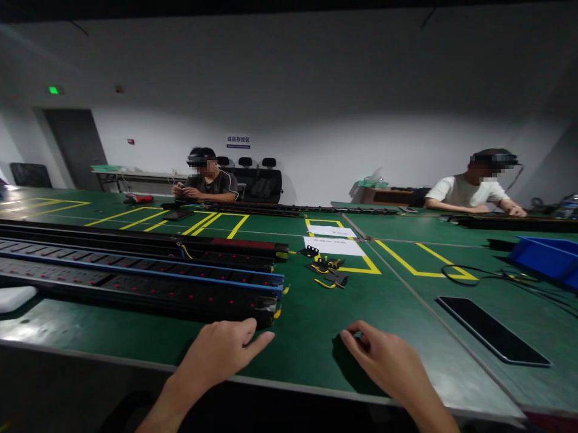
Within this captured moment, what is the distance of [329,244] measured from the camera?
765 millimetres

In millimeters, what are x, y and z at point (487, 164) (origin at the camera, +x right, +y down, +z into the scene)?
(1523, -538, 1645)

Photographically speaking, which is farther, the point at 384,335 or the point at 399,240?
the point at 399,240

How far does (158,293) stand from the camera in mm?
365

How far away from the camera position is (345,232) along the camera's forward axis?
3.022 ft

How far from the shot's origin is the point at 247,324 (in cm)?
31.2

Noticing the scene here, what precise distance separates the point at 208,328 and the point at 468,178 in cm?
220.8

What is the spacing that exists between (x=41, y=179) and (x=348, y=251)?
2.673 meters

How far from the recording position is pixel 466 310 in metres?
0.482

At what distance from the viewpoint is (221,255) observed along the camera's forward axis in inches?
20.98

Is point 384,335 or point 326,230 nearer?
point 384,335

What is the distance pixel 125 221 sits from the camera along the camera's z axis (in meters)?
0.824

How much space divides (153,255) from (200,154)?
44.46 inches

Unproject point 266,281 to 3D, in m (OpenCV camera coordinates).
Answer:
(-0.056, 0.204, 0.443)

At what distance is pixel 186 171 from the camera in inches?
121.08

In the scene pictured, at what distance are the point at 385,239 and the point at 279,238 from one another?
0.485m

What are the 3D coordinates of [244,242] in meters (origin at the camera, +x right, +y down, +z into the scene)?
(-0.151, 0.117, 0.614)

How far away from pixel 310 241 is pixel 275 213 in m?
0.375

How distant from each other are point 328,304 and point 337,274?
5.48 inches

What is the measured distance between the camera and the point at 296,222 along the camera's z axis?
1005 mm
